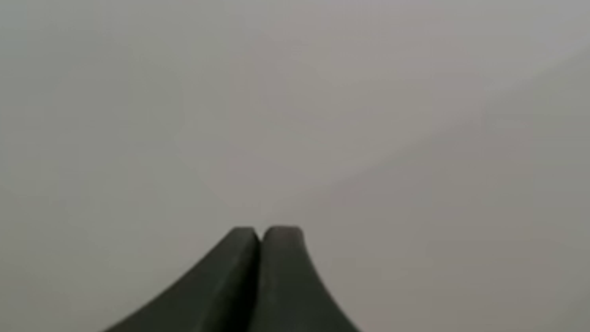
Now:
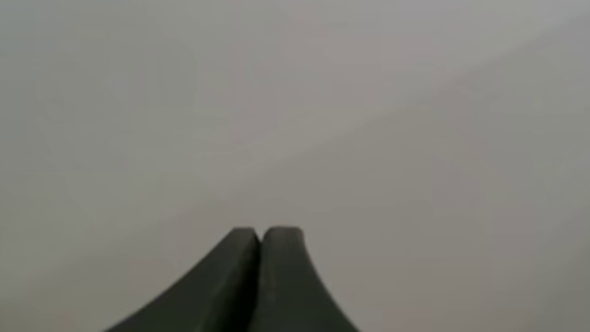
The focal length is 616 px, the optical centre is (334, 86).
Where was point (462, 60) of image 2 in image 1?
[503, 81]
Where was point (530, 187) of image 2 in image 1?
[580, 210]
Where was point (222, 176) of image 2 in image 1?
[259, 208]
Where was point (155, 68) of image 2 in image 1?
[188, 101]
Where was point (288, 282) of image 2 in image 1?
on the gripper
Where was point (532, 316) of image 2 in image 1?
out of view
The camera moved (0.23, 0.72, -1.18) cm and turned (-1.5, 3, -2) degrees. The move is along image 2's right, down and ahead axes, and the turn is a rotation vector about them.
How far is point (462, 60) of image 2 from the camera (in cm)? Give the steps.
Same point in image 1: (503, 81)
Lens distortion: small
Without the rotation = (503, 81) rotated by (1.5, -3, 2) degrees = (469, 70)
Parallax in y = 70 − 60 = 10 px
Pixels from centre = 70 − 86 = -16 px
Depth = (focal length × move down − pixels from centre × move ahead) / parallax = (616 × 0.72 − (-16) × (-1.18)) / 10 = (443.52 − 18.88) / 10 = 424.64 / 10 = 42.5 cm
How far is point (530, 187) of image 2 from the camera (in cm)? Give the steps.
Same point in image 1: (580, 210)
Lens distortion: small
Without the rotation = (580, 210) rotated by (1.5, -3, 2) degrees = (538, 199)
Parallax in y = 199 − 187 = 12 px
Pixels from centre = 199 − 86 = 113 px
Depth = (focal length × move down − pixels from centre × move ahead) / parallax = (616 × 0.72 − 113 × (-1.18)) / 12 = (443.52 − (-133.34)) / 12 = 576.86 / 12 = 48.1 cm
